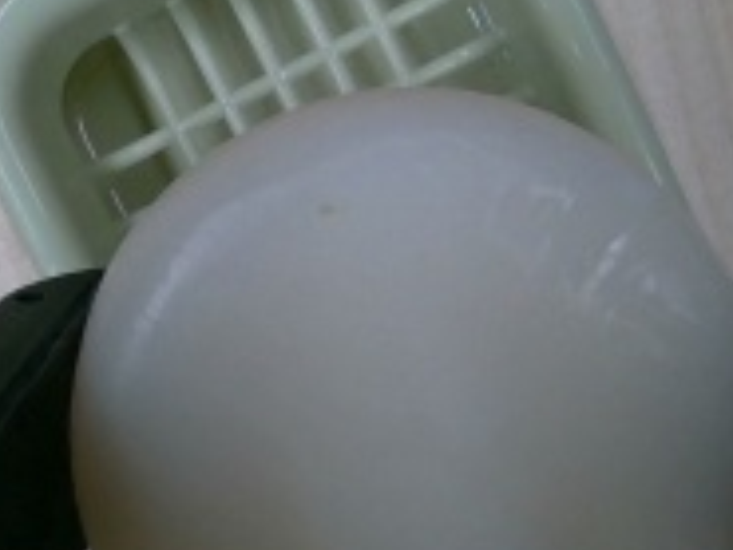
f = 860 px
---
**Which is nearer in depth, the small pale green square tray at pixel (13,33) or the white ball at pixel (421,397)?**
the white ball

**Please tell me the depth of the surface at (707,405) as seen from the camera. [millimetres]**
77 mm

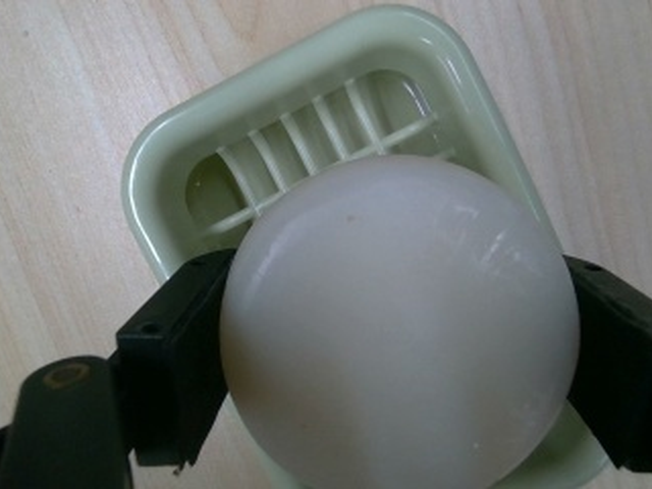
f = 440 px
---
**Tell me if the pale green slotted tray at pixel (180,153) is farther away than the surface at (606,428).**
yes

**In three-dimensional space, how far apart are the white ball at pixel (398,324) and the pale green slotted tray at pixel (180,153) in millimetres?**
65 mm

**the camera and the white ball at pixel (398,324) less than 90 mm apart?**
yes

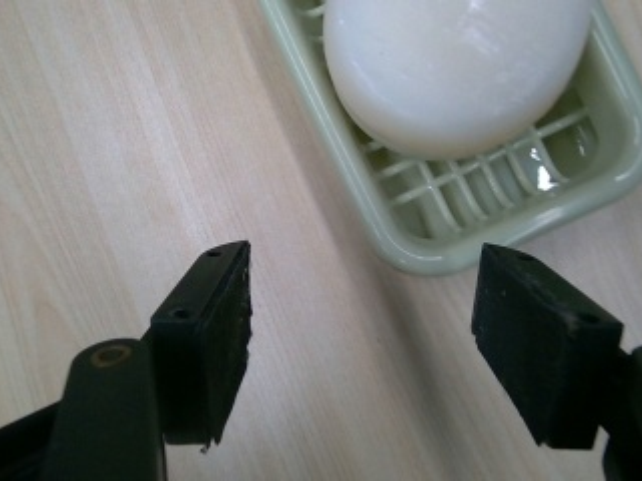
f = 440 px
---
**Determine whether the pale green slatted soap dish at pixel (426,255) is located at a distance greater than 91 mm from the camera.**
yes

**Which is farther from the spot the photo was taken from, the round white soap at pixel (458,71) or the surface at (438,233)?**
the surface at (438,233)

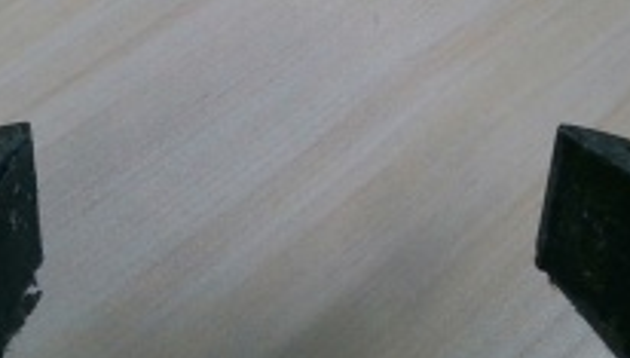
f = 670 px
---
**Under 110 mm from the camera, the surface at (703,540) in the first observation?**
yes

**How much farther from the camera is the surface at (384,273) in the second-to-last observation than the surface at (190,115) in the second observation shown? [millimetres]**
59 mm

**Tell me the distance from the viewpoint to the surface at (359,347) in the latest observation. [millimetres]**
140 mm

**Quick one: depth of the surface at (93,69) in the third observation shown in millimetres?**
170 mm

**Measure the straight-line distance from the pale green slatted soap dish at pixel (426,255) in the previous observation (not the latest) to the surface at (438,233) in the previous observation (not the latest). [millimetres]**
21 mm

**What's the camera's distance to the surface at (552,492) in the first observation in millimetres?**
75 mm

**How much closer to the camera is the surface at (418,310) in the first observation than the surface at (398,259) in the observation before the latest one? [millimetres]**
59 mm

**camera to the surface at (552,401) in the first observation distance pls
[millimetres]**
73 mm

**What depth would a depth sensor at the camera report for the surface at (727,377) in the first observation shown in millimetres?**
78 mm

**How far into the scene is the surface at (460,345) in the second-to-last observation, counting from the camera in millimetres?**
156 mm

